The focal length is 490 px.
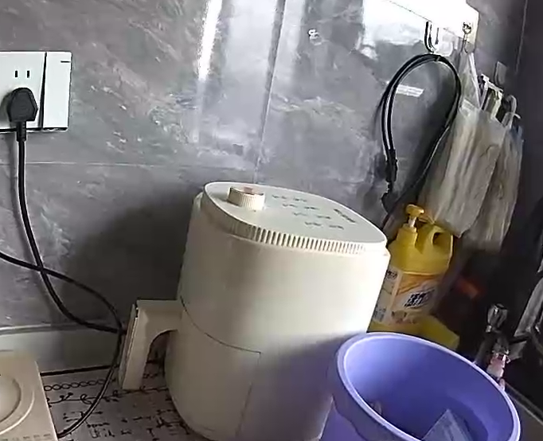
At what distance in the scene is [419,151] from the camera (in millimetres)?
831

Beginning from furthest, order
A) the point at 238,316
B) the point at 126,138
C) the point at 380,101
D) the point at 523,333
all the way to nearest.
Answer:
1. the point at 523,333
2. the point at 380,101
3. the point at 126,138
4. the point at 238,316

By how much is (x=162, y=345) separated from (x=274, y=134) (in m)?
0.320

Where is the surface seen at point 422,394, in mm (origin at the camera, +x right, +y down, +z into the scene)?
(176, 184, 508)

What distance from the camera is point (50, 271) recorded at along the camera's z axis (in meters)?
0.507

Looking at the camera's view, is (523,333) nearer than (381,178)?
No

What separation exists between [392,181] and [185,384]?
469mm

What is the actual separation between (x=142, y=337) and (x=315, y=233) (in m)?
0.220

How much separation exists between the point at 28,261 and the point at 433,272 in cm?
65.4

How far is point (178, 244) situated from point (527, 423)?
67.6 centimetres

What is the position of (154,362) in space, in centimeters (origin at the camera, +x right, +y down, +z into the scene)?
(-15.8, 19.2, 63.1)

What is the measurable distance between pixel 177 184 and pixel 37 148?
181 millimetres

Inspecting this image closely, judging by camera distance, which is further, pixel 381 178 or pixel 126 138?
pixel 381 178

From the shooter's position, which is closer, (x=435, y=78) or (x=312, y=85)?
(x=312, y=85)

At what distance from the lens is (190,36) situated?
0.551m

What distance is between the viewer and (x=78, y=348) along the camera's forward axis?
578mm

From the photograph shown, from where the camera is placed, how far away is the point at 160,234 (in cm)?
61.5

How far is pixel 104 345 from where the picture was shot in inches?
23.51

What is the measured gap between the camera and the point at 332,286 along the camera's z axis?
46.8 cm

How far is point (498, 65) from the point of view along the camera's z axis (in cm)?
88.8

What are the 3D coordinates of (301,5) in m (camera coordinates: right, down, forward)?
(0.052, -0.291, 0.619)

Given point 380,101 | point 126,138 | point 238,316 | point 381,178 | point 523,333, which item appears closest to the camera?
point 238,316

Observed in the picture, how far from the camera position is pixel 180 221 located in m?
0.625
